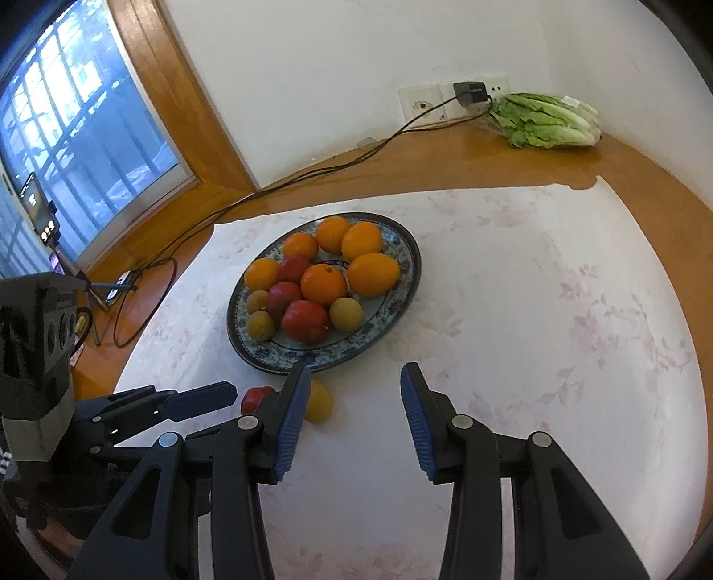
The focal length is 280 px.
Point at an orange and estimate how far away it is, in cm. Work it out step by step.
Pixel: (323, 284)
Endpoints: (302, 276), (346, 294)
Size in pixels = sqrt((346 - 302)**2 + (294 - 276)**2) = 48 px
True size ~ 3.6 cm
Distance = focal length * true size / size in pixels = 280 * 3.6 / 48 = 21.0 cm
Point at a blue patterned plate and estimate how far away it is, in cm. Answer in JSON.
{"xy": [276, 355], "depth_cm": 20.1}
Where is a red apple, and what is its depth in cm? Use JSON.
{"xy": [251, 399], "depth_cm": 15.9}
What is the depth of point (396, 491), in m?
0.125
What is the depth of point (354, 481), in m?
0.135
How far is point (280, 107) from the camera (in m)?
0.407
